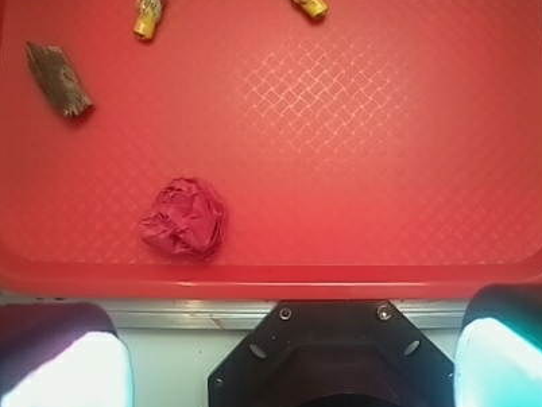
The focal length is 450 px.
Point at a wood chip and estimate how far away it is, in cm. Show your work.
Pixel: (59, 80)
Edge pixels: (39, 87), (73, 68)
Apparent size = √((73 − 39)² + (87 − 68)²) = 39 px
True size ≈ 2.5 cm
Depth = focal length × true size / apparent size = 450 × 2.5 / 39 = 28.8 cm
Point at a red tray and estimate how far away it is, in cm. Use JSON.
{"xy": [436, 173], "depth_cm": 29.0}
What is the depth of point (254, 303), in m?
0.29
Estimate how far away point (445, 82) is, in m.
0.30
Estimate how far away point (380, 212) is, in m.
0.29
